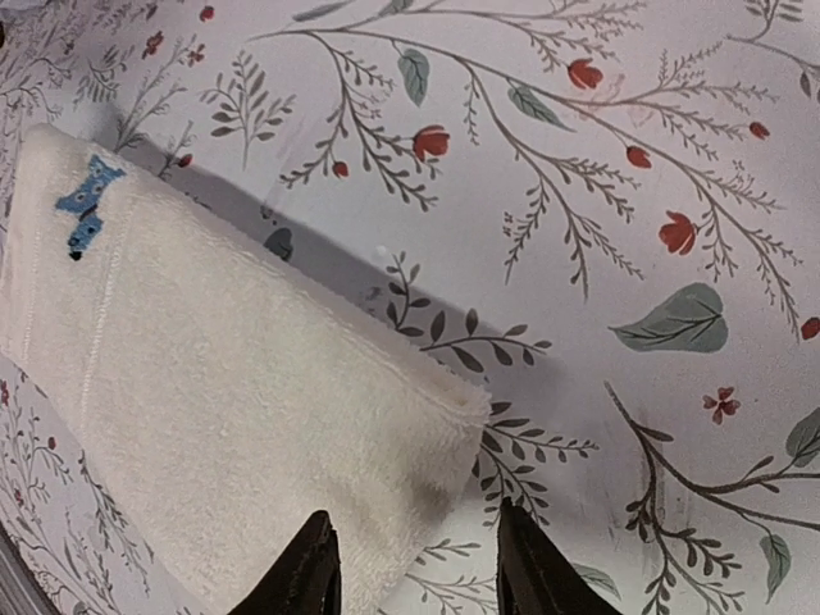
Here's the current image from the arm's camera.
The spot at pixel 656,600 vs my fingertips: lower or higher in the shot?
Lower.
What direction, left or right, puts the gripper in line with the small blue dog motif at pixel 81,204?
Left.
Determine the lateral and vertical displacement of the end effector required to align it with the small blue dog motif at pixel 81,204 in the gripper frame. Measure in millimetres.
141 millimetres to the left; 64 millimetres up.
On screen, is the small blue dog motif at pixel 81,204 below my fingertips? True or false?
False.
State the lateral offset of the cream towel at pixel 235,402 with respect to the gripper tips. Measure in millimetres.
57 millimetres to the left.
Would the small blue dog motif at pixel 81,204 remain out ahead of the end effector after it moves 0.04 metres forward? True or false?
True.
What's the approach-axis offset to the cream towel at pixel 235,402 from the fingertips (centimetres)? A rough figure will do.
Around 4 centimetres.
